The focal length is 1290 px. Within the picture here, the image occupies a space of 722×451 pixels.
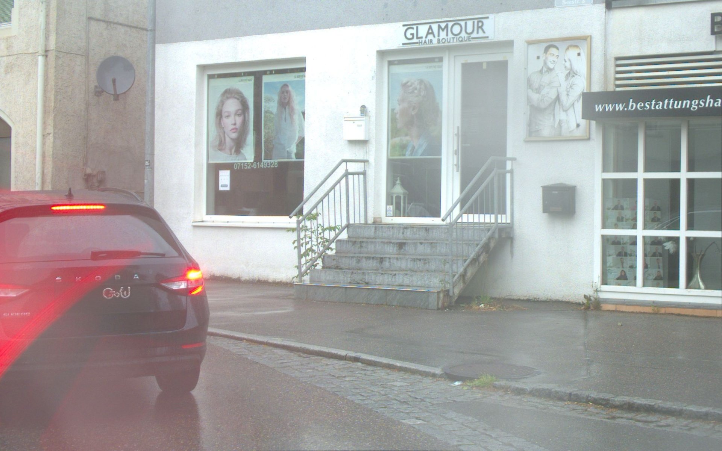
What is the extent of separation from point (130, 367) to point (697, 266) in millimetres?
10345

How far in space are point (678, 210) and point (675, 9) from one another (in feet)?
10.5

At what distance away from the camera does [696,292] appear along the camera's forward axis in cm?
1465

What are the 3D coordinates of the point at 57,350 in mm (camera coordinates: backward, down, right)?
(-8088, 805, -1889)

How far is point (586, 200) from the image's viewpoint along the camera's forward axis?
15.7 m

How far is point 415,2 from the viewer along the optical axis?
17.4 metres

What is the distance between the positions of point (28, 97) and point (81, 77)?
3.62ft

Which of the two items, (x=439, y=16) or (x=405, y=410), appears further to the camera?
(x=439, y=16)

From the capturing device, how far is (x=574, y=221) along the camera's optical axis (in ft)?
52.3

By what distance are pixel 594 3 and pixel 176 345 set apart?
30.2 ft

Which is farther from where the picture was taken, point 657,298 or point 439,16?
point 439,16

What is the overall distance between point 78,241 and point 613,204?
28.0 ft

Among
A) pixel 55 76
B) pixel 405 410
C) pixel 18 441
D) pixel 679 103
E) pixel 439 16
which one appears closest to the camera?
pixel 18 441

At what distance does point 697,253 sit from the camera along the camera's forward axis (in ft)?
54.8

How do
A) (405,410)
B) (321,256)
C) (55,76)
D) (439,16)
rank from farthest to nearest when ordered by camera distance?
(55,76)
(321,256)
(439,16)
(405,410)

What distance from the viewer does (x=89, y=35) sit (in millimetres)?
22196

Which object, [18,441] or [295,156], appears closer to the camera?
[18,441]

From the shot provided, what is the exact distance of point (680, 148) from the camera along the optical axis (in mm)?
15615

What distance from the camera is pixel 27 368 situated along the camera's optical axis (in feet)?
26.3

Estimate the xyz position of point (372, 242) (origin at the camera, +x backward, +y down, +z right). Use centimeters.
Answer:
(-1668, 28, 18)

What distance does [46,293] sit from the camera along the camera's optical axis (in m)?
8.01

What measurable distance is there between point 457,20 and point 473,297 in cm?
362

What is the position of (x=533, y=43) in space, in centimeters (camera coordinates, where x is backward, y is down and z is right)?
(-1626, -223, 221)
